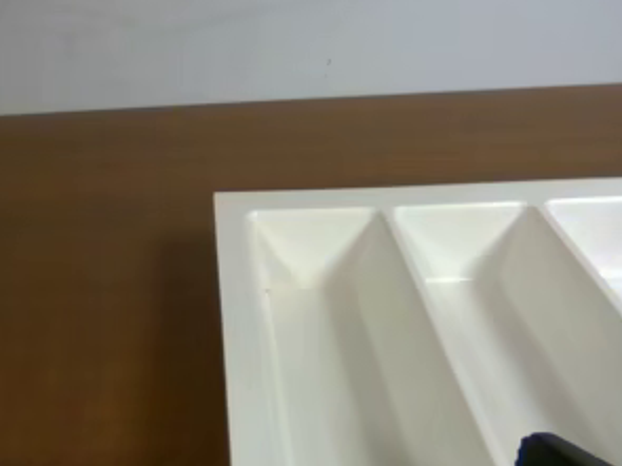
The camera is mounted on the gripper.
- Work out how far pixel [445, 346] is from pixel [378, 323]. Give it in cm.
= 7.0
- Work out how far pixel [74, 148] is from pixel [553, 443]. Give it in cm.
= 49.6
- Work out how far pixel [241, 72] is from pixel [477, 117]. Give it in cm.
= 20.4
